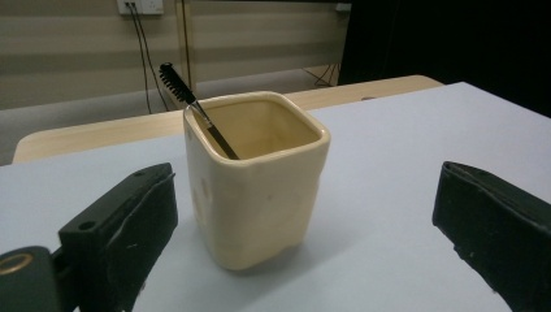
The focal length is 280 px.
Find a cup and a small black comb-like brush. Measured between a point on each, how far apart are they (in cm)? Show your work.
Cup: at (254, 191), depth ~ 16.4 cm
Small black comb-like brush: at (170, 78), depth ~ 18.0 cm
Offset in the image plane ~ 8.9 cm
Depth offset = 18.0 - 16.4 = 1.6 cm
Total distance = sqrt(offset in the image plane**2 + depth offset**2) = sqrt(8.9**2 + 1.6**2) = 9.0 cm
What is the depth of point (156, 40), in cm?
125.7
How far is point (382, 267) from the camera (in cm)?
23.3
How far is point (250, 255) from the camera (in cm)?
20.3
